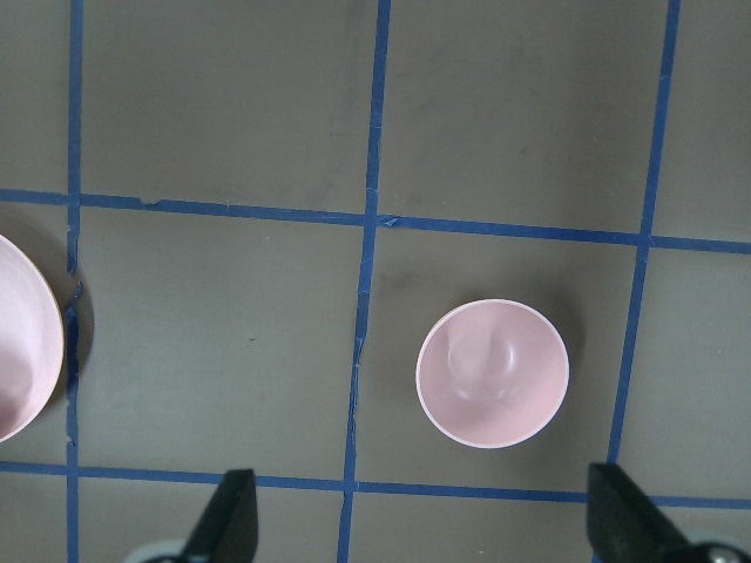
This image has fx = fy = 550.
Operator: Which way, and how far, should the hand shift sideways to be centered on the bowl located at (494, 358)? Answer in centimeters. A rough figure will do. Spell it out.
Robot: Right by nine centimetres
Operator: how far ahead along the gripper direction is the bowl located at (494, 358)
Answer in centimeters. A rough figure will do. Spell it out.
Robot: Thirty-one centimetres
